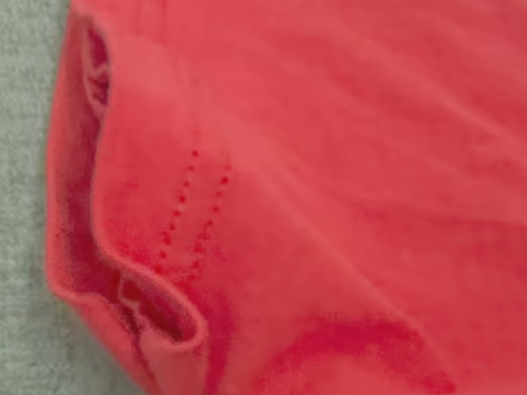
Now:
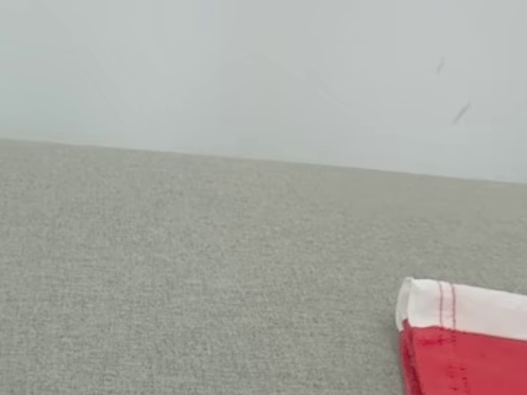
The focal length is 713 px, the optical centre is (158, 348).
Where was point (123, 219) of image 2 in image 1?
out of view
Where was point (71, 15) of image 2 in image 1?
out of view
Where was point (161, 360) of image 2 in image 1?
out of view
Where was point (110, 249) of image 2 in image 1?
out of view
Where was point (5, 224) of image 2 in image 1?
out of view
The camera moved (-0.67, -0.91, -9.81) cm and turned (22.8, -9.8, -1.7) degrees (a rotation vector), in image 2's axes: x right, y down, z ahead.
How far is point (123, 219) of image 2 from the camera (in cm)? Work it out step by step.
In image 1: out of view, so can't triangulate
Depth ~ 33.3 cm
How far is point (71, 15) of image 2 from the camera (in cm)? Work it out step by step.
In image 1: out of view, so can't triangulate
Depth ~ 54.3 cm
